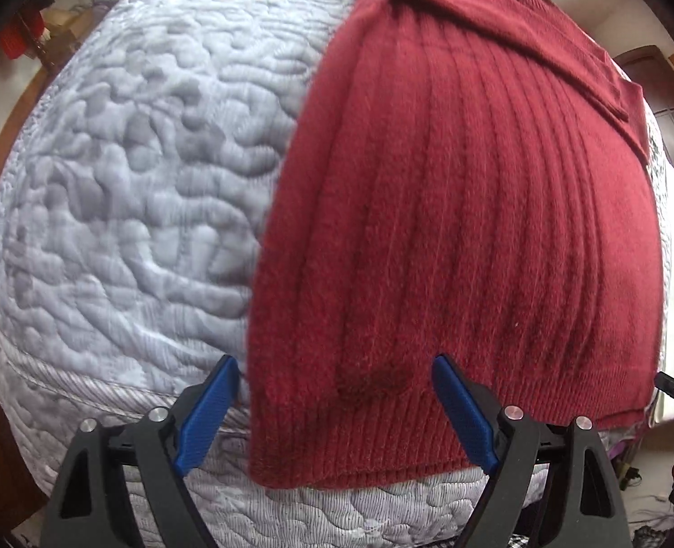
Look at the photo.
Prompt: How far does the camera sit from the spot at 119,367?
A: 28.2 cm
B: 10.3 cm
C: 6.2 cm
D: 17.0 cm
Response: D

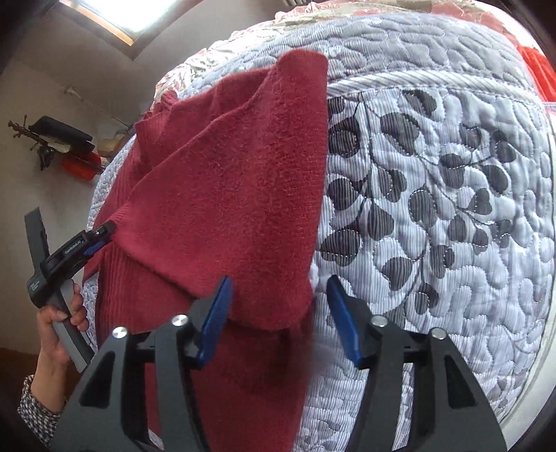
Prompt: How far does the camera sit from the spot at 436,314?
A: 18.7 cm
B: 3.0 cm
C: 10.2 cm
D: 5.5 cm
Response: C

